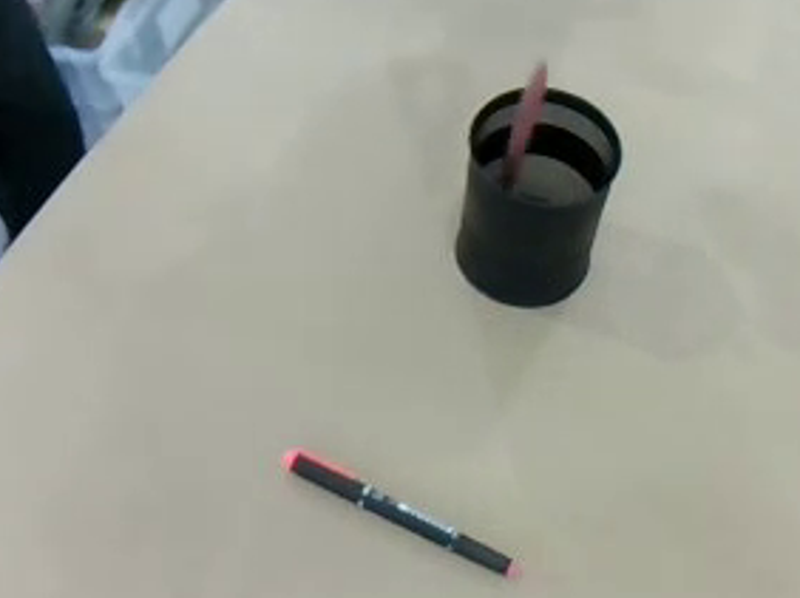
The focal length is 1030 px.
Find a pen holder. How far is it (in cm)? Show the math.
Position in the image: (534, 236)
Edge pixels: (498, 302), (561, 90)
Span in the image = sqrt((561 - 498)^2 + (302 - 90)^2) = 221 px
Actual span ≈ 12.8 cm
Distance = focal length * actual span / span in the image = 1030 * 12.8 / 221 = 59.7 cm
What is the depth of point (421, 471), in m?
0.556
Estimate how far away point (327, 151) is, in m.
0.649
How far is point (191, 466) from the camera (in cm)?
55.4
